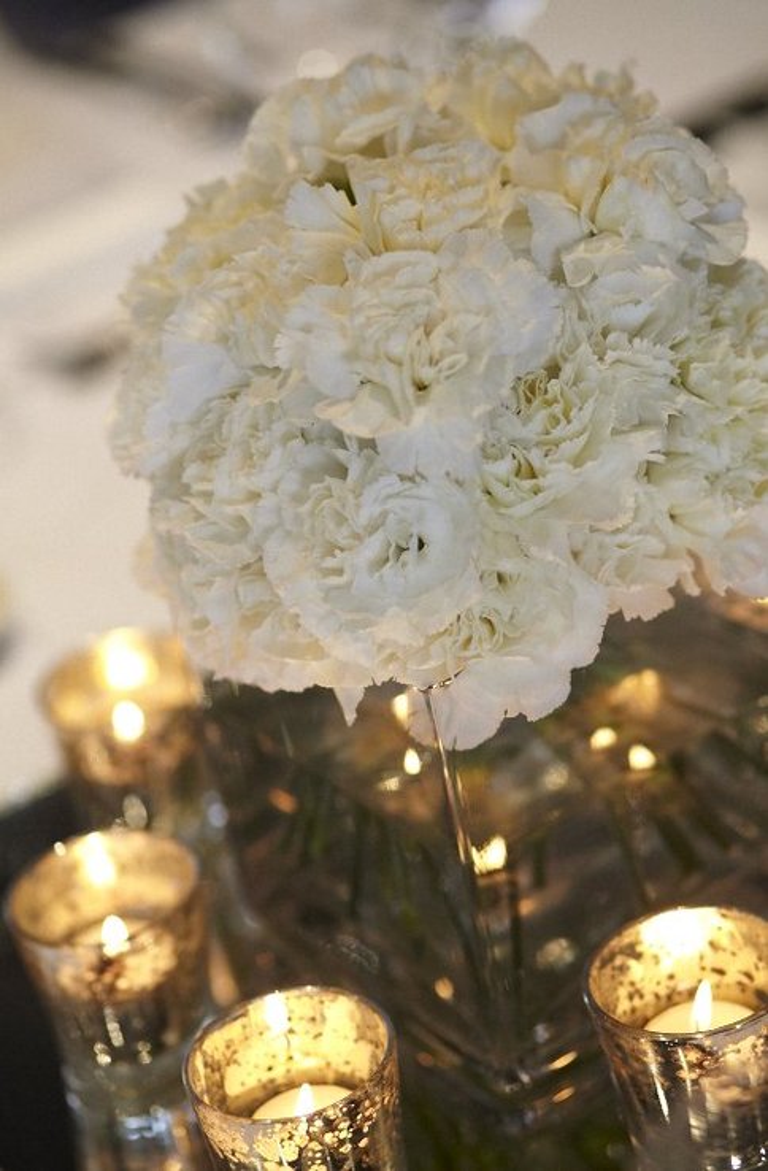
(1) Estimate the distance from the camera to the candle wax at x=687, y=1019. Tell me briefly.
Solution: 87.3 centimeters from the camera.
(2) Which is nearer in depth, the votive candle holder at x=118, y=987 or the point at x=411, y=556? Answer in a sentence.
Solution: The point at x=411, y=556 is closest.
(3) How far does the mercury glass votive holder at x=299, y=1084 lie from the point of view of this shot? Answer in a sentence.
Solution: I'd estimate 89.2 centimeters.
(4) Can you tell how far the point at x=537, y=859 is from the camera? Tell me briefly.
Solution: 89.5 centimeters, roughly.
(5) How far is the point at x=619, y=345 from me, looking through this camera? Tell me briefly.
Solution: 80.2 centimeters from the camera.
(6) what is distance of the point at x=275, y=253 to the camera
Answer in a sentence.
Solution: I'd estimate 82.9 centimeters.
